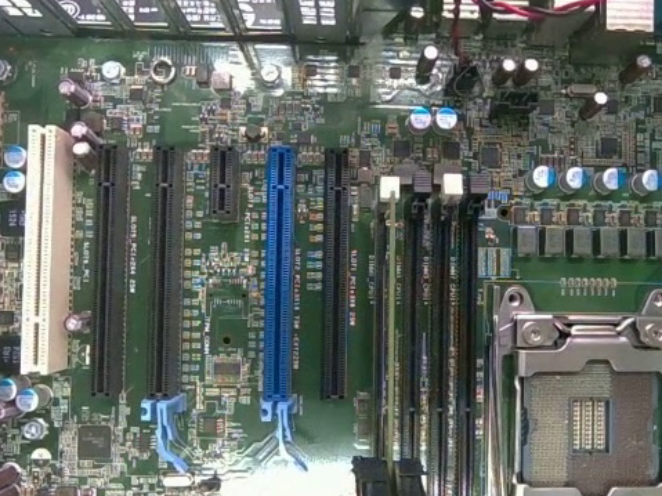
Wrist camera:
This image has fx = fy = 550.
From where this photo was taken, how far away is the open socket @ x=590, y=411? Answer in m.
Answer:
0.192 meters.
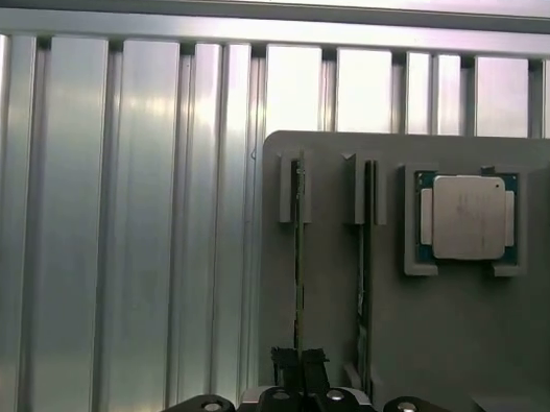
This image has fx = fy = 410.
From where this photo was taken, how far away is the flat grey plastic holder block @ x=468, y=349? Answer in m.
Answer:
0.218 meters.
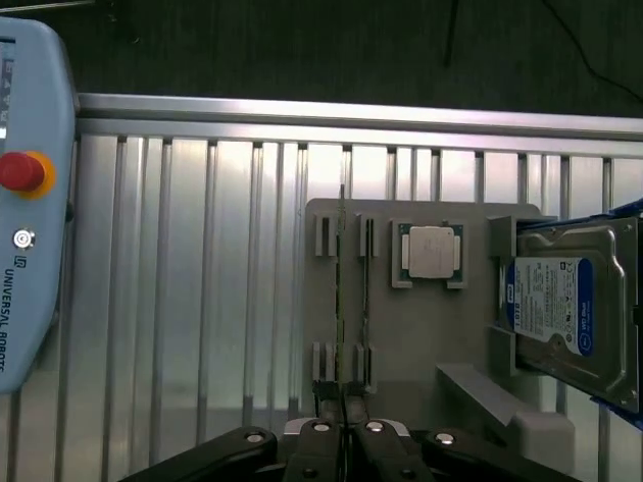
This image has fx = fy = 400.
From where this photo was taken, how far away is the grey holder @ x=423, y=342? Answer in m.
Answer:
0.345 meters.
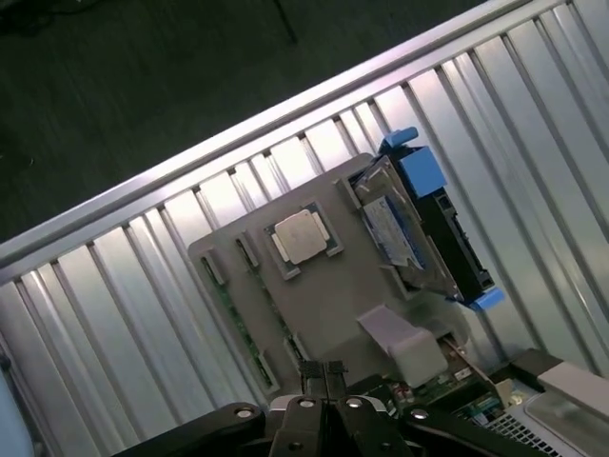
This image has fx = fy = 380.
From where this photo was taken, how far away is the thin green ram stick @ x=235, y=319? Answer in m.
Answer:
0.346 meters.
